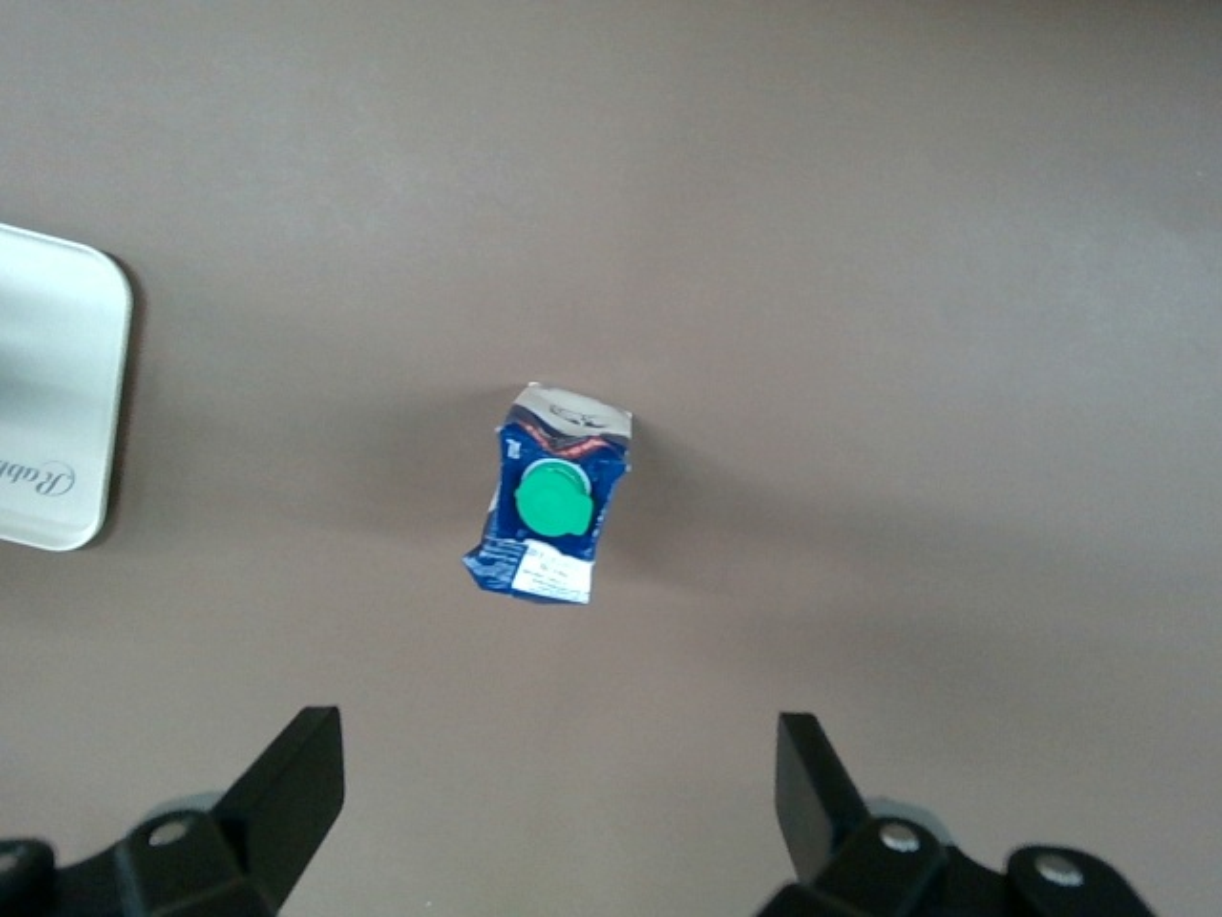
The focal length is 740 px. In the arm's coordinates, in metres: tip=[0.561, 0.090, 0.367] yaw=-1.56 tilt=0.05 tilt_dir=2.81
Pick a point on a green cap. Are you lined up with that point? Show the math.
Green cap: pixel (554, 501)
Going straight down, the gripper lands at: (594, 529)
Error right in the picture ~ -0.018 m
Error up in the picture ~ 0.014 m
Picture right, in the arm's axes = (cos(yaw), sin(yaw)) = (cos(-1.56), sin(-1.56)) = (0.011, -1.000)
Picture up, in the arm's axes = (-sin(yaw), cos(yaw)) = (1.000, 0.011)
Move = error right * picture right + error up * picture up = -0.018 * (0.011, -1.000) + 0.014 * (1.000, 0.011) = (0.014, 0.018) m
New position = tip + move = (0.561, 0.090) + (0.014, 0.018) = (0.575, 0.108) m
Distance to move = sqrt(0.014**2 + 0.018**2) = 0.023 m
Lined up (within 0.02 m)? 0.023 >= 0.02, so no
